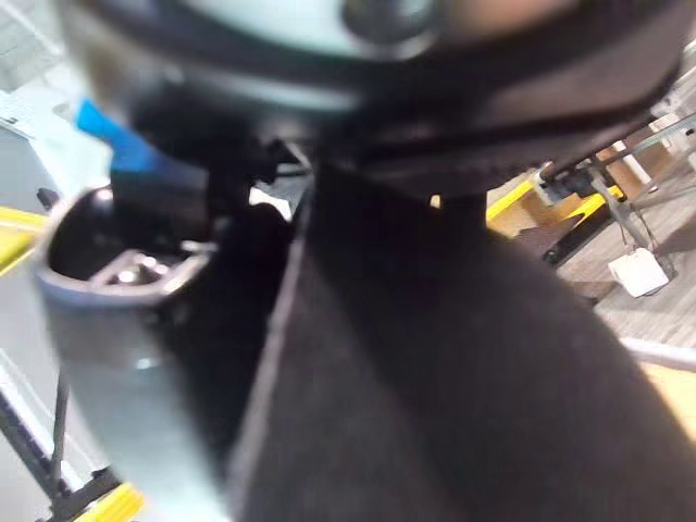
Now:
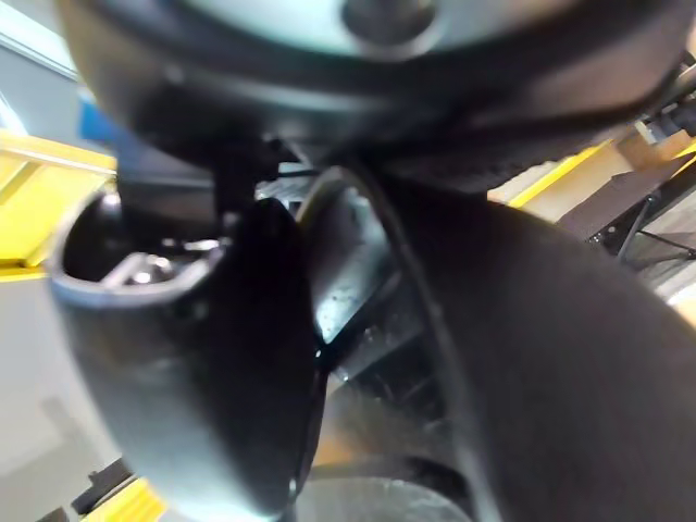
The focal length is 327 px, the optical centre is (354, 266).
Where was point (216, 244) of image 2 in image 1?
moved
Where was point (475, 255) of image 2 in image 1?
moved
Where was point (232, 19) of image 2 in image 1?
moved
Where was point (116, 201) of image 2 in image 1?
moved
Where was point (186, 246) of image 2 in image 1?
moved
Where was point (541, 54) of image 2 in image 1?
on the gripper
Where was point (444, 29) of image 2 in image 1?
moved
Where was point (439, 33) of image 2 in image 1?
moved
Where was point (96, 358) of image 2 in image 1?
on the gripper
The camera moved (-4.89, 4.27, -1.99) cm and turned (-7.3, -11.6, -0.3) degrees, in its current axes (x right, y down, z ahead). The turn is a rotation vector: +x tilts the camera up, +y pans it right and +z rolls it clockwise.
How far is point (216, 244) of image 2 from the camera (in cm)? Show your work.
In image 1: it moved, so can't triangulate
Depth ≈ 4.3 cm
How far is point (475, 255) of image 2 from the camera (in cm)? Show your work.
In image 1: it moved, so can't triangulate
Depth ≈ 4.3 cm
